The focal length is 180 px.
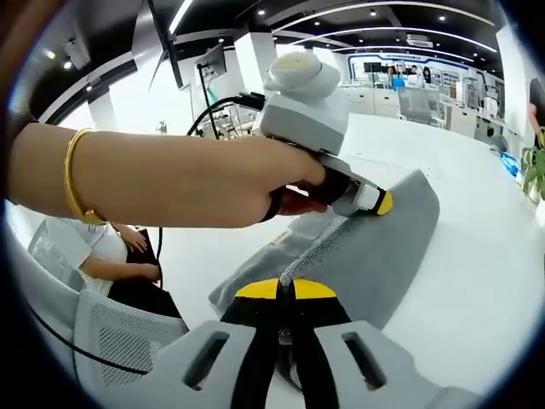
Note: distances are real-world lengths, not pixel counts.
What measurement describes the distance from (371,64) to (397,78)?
2889 millimetres

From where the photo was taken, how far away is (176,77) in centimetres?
62.5

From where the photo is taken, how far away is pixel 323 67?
0.341 feet

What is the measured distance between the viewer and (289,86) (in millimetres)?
112

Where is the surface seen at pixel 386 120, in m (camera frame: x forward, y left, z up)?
(0.777, -0.564, 0.425)

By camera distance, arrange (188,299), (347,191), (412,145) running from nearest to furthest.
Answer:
(347,191), (188,299), (412,145)

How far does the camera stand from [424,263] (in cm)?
19.5

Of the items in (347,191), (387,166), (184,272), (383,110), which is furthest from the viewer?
(383,110)

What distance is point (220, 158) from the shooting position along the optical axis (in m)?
0.09

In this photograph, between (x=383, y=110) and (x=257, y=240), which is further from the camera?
(x=383, y=110)

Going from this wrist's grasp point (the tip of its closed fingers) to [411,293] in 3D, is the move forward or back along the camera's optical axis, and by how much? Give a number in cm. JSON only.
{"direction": "forward", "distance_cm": 4.2}

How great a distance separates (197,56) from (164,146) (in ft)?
18.00

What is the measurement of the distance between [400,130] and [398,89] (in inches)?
70.03

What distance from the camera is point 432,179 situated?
13.38 inches

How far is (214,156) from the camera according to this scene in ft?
0.30

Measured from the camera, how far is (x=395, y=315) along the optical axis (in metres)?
0.16

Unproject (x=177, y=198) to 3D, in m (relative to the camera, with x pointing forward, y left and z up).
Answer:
(0.084, 0.054, 0.001)

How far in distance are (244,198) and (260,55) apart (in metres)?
4.91

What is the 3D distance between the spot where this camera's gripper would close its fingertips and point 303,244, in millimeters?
162

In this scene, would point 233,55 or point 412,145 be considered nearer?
point 412,145

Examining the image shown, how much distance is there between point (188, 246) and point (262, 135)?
0.32 m

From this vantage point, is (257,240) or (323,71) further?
(257,240)

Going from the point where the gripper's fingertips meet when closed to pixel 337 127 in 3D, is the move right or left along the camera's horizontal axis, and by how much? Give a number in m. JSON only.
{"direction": "right", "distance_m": 0.032}

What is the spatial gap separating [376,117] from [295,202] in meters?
0.99

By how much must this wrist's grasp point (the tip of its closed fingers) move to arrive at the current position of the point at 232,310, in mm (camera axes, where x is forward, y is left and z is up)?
(-57, 34, 4)

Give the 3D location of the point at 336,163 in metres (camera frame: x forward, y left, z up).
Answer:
(0.131, -0.043, 0.028)

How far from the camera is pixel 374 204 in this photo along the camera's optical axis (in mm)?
159
